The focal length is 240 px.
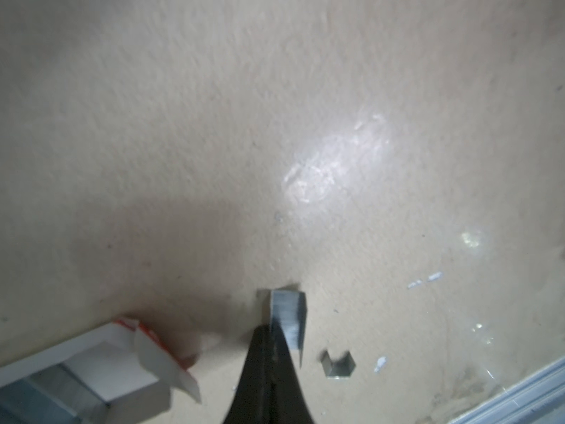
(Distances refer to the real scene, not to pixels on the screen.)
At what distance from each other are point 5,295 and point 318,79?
0.348ft

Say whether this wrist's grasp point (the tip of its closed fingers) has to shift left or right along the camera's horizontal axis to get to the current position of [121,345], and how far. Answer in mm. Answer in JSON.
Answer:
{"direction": "left", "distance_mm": 43}

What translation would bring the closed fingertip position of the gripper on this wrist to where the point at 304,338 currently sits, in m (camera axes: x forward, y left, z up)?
(0.008, -0.016, -0.002)

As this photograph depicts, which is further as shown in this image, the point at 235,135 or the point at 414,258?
the point at 414,258

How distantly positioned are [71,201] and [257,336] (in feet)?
0.229

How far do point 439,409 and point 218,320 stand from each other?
166 millimetres

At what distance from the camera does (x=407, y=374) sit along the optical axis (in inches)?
5.36

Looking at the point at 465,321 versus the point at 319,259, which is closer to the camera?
the point at 319,259

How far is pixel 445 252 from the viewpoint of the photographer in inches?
4.00

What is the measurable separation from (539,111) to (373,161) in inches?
2.31

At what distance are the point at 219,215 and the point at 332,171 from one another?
0.037 meters

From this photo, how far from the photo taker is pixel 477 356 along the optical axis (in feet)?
0.475

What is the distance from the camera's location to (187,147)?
0.198 feet

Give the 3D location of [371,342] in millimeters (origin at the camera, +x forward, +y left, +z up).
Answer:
(116, -41, -57)

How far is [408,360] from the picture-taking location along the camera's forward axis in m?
0.130

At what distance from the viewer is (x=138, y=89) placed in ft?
0.172

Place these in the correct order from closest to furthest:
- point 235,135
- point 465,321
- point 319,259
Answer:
point 235,135 → point 319,259 → point 465,321

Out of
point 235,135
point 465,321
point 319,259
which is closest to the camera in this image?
point 235,135

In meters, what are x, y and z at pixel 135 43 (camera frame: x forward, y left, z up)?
(0.049, 0.032, 0.034)

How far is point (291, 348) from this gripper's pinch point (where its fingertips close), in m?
0.012

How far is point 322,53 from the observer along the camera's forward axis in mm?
59

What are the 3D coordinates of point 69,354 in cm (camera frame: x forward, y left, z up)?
(7.1, 6.7, -4.2)

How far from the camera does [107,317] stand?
0.076 meters

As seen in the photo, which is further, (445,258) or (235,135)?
(445,258)

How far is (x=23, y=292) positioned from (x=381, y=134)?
0.377 ft

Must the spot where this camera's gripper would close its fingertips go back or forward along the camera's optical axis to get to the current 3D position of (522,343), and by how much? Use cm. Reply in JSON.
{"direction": "forward", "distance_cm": 5.5}

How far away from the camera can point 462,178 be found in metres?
0.087
